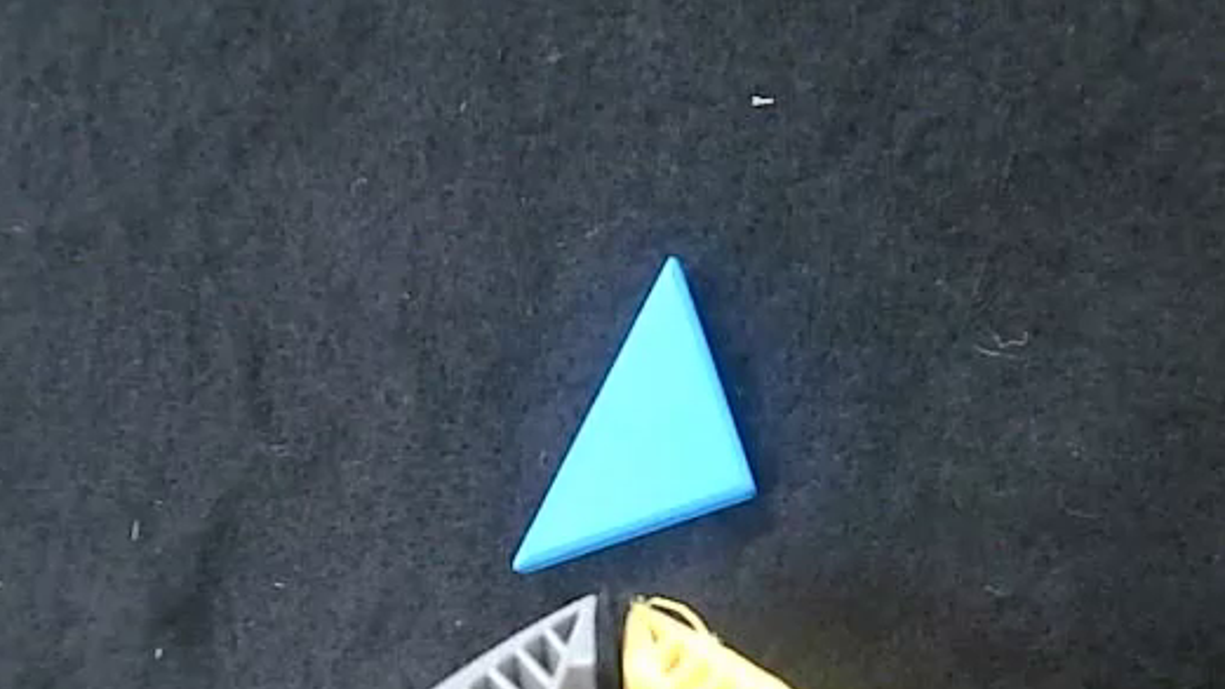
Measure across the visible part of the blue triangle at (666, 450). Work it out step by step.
True span ≈ 2.5 cm
Opposite edges: (586, 409), (754, 495)
Span in pixels = √((754 - 586)² + (495 - 409)²) = 189 px
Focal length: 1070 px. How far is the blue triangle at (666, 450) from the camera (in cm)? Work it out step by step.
Distance from the camera = focal length · true span / span in pixels = 1070 · 2.5 / 189 = 14.2 cm
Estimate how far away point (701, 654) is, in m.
0.120
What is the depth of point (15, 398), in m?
0.167
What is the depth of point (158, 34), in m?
0.173
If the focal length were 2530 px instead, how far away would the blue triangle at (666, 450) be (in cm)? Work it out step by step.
Distance from the camera = focal length · true span / span in pixels = 2530 · 2.5 / 189 = 33.5 cm
